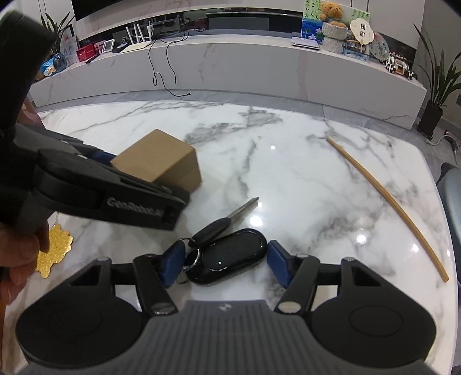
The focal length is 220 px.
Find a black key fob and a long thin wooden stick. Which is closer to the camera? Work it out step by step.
Black key fob: pixel (233, 255), depth ≈ 14.9 cm
Long thin wooden stick: pixel (389, 199), depth ≈ 18.1 cm
Depths: 14.9 < 18.1
Answer: black key fob
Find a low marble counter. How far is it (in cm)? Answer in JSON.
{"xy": [230, 66], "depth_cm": 102.1}
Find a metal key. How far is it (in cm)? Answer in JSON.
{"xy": [230, 218], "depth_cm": 18.2}
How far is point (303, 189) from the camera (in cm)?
20.1
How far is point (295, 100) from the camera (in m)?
1.071
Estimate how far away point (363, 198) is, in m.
0.189
